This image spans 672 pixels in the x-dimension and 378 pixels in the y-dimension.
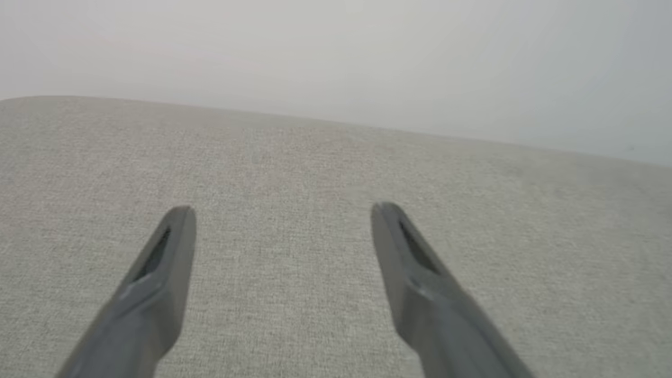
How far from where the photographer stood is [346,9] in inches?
23.55

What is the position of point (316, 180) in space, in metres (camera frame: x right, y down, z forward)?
(-0.017, -0.008, 0.372)

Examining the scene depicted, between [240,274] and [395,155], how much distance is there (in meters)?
0.22

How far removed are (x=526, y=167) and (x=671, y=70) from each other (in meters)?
0.43

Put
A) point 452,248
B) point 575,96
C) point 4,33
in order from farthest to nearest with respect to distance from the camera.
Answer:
point 575,96, point 4,33, point 452,248

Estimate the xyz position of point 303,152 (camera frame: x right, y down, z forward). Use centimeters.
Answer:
(-3.1, -3.5, 41.4)

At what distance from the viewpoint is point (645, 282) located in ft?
1.09

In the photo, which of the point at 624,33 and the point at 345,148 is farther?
the point at 624,33

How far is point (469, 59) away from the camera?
2.171ft

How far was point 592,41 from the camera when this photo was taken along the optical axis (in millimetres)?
668

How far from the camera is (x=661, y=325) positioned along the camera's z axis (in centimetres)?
30.2

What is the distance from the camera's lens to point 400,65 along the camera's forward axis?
65.4cm

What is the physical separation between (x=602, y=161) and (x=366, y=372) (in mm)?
420

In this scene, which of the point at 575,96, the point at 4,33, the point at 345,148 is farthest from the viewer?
the point at 575,96

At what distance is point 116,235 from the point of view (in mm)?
284

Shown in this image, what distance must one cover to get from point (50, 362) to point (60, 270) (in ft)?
0.20

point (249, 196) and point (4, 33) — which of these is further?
point (4, 33)

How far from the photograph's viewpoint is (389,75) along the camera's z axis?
661 millimetres

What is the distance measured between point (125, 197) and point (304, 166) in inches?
5.87

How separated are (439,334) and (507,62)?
0.67 metres

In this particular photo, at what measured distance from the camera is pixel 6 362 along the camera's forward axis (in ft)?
0.68

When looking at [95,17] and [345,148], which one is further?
[95,17]

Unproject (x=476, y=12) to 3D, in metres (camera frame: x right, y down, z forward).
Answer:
(0.194, -0.246, 0.622)
